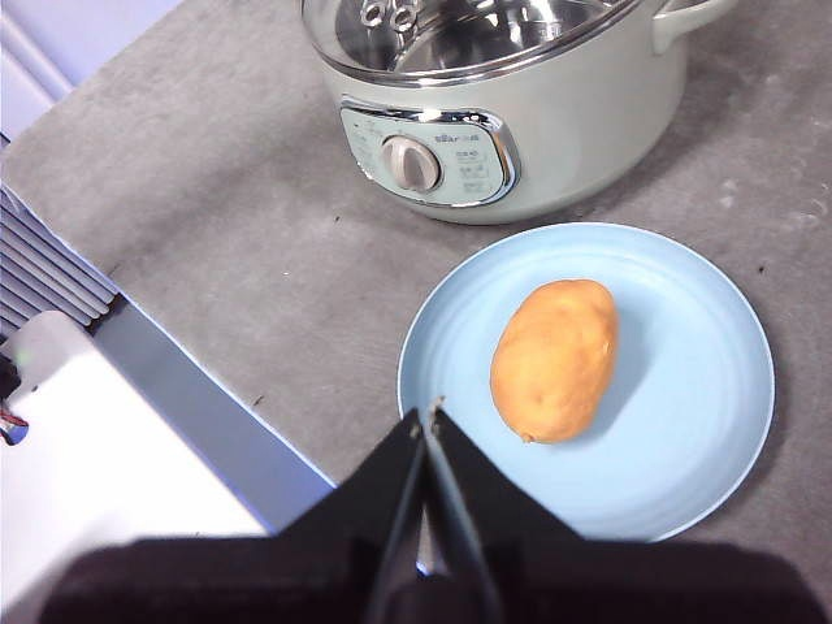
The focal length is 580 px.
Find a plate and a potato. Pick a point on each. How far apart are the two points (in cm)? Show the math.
Plate: at (702, 430), depth ≈ 30.8 cm
Potato: at (555, 360), depth ≈ 29.3 cm
Offset in the image plane ≈ 8.8 cm
Depth offset = 30.8 − 29.3 = 1.5 cm
Total distance = √(offset in the image plane² + depth offset²) = √(8.8² + 1.5²) = 8.9 cm
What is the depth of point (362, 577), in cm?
6.2
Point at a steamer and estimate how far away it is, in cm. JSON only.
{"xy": [585, 144], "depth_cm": 35.1}
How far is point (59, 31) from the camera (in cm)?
123.1
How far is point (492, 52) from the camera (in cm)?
47.3
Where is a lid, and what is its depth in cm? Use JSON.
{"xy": [481, 31], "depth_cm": 47.3}
